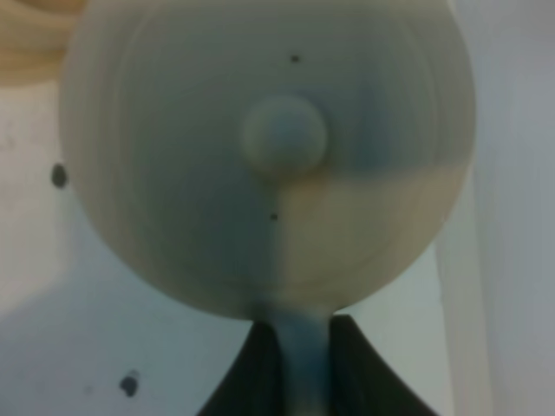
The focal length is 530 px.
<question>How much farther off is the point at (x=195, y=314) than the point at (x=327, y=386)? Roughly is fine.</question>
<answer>11 cm</answer>
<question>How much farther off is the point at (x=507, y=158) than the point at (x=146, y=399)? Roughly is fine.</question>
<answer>12 cm</answer>
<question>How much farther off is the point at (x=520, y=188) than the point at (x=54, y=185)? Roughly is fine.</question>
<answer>14 cm</answer>
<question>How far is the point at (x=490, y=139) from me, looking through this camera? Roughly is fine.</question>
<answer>32 cm</answer>
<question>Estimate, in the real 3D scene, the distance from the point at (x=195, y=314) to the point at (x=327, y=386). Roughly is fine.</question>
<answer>12 cm</answer>
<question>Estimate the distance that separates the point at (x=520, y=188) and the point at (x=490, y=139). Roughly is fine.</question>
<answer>3 cm</answer>
